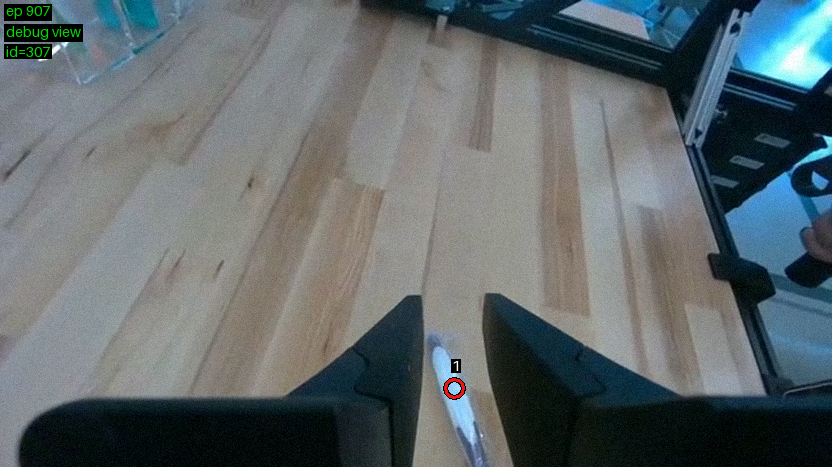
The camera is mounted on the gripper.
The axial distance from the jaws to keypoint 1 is 11.9 cm.
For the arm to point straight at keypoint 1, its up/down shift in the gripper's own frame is 12.4 cm down.
